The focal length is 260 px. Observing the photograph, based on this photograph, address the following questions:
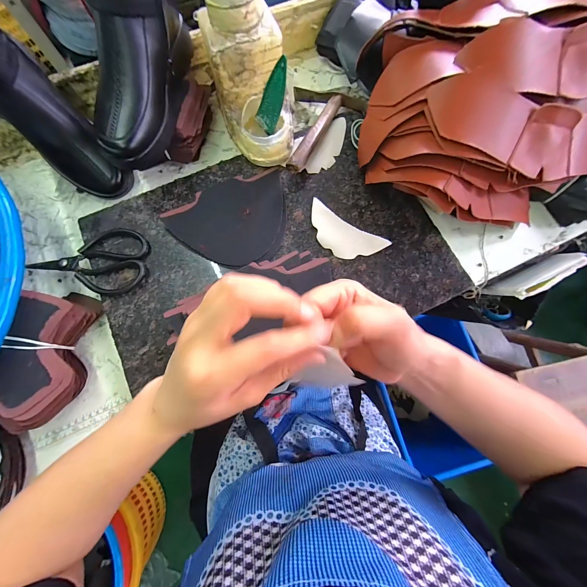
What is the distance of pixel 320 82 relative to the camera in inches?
19.49

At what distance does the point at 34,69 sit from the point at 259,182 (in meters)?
0.314

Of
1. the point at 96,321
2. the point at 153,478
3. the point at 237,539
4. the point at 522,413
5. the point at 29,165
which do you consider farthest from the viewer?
the point at 153,478

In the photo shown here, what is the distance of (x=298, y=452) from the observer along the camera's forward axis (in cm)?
39.0

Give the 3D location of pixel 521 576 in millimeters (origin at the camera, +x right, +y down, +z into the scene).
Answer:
(155, 192, 178)

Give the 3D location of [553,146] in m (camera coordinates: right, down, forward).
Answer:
(0.326, -0.184, 0.330)

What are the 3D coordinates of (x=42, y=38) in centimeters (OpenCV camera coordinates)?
(-103.5, -105.3, 108.5)

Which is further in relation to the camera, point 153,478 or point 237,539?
point 153,478

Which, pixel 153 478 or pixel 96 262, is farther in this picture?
pixel 153 478

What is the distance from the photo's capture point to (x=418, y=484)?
0.294m

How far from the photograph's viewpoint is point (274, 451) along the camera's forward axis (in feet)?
1.224

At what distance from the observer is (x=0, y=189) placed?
1.109ft

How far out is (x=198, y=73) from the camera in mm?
463

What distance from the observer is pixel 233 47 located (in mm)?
343

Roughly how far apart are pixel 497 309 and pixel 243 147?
0.590m

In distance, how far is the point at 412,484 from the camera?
0.296m

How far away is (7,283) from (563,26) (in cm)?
71.1

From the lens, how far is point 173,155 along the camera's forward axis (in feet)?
1.455

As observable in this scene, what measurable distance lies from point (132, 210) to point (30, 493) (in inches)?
14.12

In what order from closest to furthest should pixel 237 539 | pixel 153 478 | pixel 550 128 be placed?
pixel 237 539 < pixel 550 128 < pixel 153 478

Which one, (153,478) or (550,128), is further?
(153,478)

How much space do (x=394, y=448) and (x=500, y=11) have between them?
0.619 metres

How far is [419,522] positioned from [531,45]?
1.689ft
